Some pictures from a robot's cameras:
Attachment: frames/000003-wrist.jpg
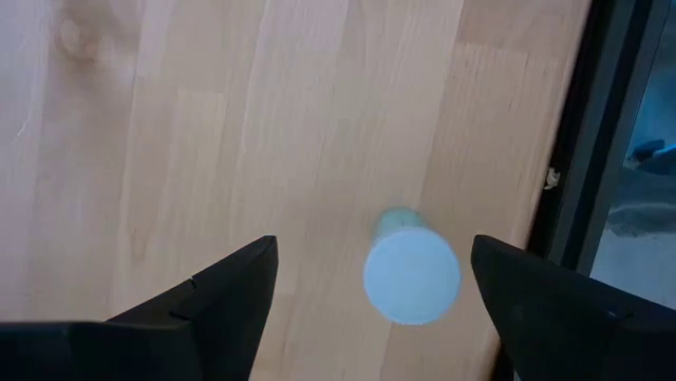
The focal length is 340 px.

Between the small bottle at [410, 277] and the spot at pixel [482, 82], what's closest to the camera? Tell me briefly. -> The small bottle at [410, 277] is closer to the camera.
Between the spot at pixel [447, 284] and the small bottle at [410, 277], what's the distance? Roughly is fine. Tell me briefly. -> Estimated: 1 centimetre.
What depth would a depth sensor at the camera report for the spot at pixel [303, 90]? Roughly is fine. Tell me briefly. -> 15 centimetres.
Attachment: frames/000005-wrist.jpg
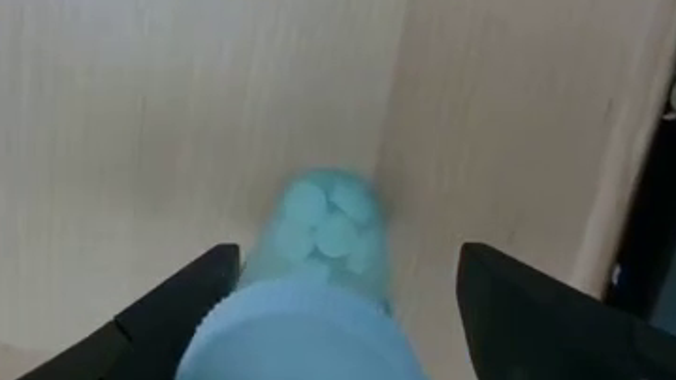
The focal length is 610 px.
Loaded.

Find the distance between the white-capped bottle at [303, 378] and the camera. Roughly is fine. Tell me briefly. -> Somewhere near 6 centimetres.
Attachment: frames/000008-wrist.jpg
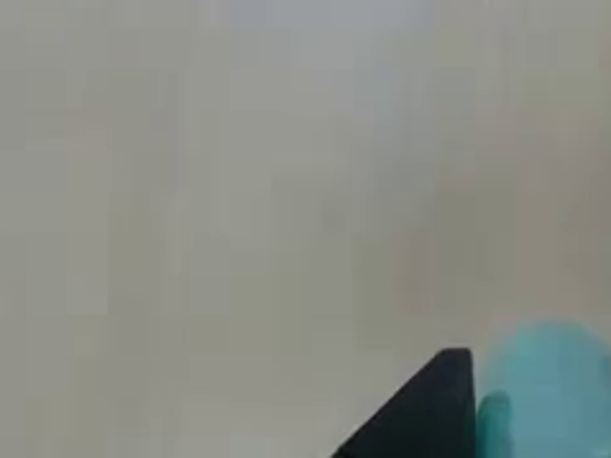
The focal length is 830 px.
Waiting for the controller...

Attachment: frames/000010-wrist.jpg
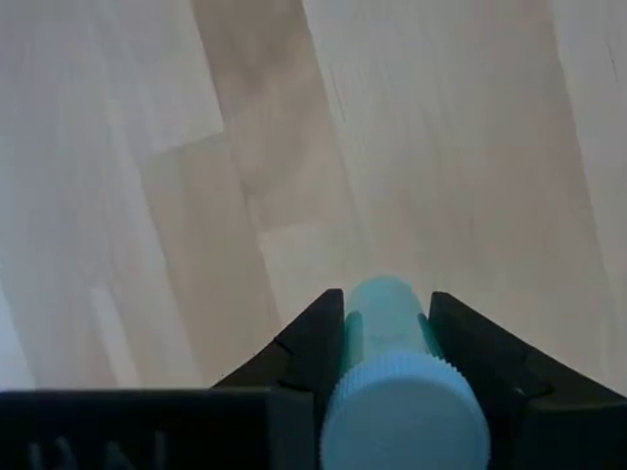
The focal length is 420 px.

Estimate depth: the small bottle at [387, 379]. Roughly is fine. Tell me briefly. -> Somewhere near 6 centimetres.
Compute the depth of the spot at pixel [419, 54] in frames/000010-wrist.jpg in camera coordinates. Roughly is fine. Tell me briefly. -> Looks like 17 centimetres.
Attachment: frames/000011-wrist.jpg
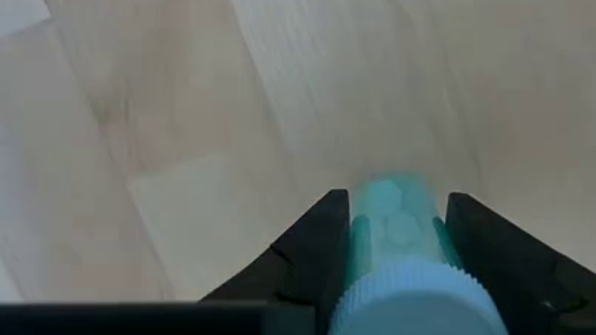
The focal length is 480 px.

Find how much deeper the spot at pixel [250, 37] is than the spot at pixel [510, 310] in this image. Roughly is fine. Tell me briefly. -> About 5 centimetres further away.
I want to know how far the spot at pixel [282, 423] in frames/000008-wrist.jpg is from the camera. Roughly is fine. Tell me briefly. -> About 15 centimetres from the camera.
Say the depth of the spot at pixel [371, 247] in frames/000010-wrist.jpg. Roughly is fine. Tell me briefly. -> Approximately 18 centimetres.
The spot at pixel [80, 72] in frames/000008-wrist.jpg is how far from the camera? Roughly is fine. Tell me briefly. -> Looks like 15 centimetres.
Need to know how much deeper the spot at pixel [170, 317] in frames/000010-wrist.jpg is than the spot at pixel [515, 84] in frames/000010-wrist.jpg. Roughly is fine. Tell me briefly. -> by 5 centimetres
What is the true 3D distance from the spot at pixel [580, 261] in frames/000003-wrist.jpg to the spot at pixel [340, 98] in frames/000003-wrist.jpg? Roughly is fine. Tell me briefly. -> Straight line: 12 centimetres.
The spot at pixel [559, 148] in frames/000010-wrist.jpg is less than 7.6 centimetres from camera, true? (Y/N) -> N
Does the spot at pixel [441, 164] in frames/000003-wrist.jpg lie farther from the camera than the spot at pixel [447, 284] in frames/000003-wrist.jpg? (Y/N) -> Y
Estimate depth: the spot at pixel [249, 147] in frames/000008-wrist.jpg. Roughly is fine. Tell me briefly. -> About 15 centimetres.
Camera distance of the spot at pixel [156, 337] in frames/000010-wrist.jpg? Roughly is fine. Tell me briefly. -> Close to 21 centimetres.
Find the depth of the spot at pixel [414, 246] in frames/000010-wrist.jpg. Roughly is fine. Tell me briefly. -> I'd say 18 centimetres.
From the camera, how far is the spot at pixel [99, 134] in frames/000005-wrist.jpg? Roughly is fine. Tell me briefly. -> The spot at pixel [99, 134] in frames/000005-wrist.jpg sits about 12 centimetres away.
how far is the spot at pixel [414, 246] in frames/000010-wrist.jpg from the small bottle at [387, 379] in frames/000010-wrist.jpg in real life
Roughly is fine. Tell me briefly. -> Around 13 centimetres.
